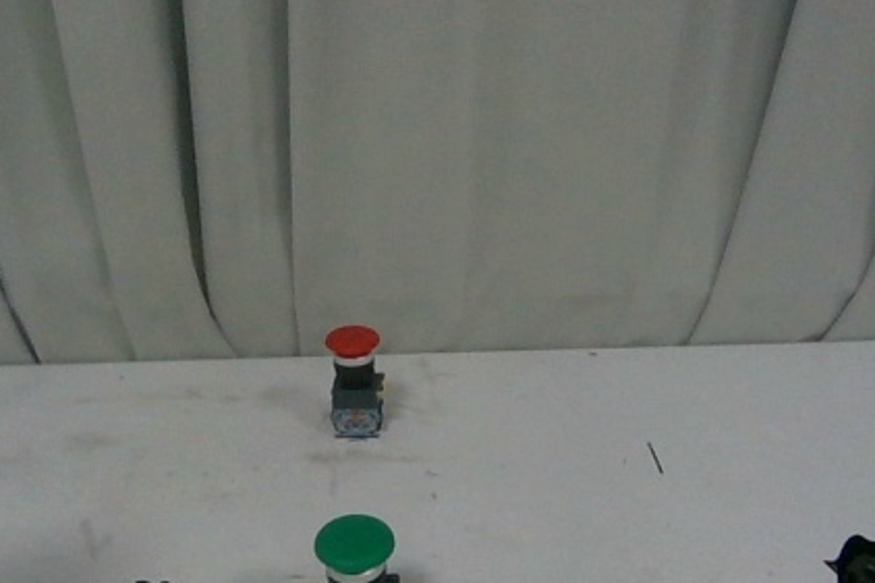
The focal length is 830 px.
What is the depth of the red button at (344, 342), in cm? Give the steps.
Real size: about 3.7 cm
Endpoints: (326, 342), (378, 342)
Apparent size = 378 - 326 = 52 px
Depth = focal length * real size / apparent size = 830 * 3.7 / 52 = 59.1 cm
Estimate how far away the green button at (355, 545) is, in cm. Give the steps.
Real size: about 3.6 cm
Endpoints: (316, 545), (392, 545)
Apparent size = 392 - 316 = 76 px
Depth = focal length * real size / apparent size = 830 * 3.6 / 76 = 39.3 cm
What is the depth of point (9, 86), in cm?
56.8
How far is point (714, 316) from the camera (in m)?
0.69
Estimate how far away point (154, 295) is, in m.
0.67
